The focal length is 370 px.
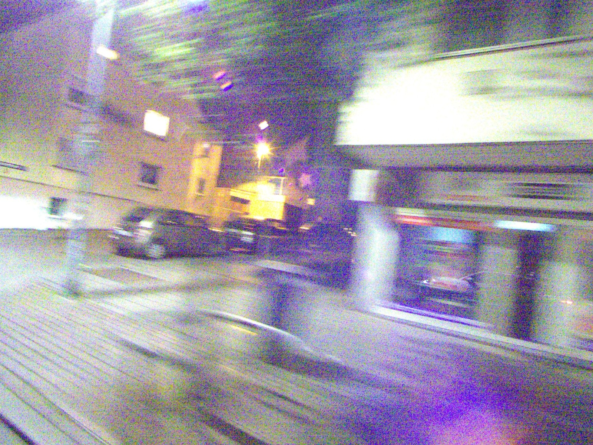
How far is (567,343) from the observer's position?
556 cm

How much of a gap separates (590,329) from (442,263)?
2.44 metres

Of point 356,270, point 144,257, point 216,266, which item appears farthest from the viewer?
point 356,270

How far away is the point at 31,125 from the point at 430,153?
15.5m

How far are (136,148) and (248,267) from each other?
11.5m

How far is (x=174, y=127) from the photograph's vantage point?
2097 centimetres

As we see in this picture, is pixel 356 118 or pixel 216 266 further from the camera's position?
pixel 216 266

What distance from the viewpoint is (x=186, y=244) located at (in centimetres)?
1174

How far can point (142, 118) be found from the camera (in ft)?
63.6

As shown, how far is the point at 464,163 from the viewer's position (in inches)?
256

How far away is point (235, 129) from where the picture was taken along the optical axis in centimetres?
311

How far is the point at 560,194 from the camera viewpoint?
226 inches

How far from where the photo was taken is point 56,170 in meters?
16.4

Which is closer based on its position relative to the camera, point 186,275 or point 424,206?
point 424,206

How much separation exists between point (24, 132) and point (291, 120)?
1648cm

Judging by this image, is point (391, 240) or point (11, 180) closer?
point (391, 240)

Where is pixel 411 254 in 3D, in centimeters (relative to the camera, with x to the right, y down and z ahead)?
(306, 83, 950)

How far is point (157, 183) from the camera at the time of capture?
20434 millimetres

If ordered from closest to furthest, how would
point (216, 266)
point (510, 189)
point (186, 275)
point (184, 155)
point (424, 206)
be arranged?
1. point (216, 266)
2. point (510, 189)
3. point (424, 206)
4. point (186, 275)
5. point (184, 155)

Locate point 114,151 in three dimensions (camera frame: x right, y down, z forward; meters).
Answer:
(-8.74, -3.28, 18.36)

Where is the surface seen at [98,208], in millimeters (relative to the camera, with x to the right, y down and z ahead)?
(-9275, -627, 17874)

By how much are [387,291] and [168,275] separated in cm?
498

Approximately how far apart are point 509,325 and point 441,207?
2358 mm
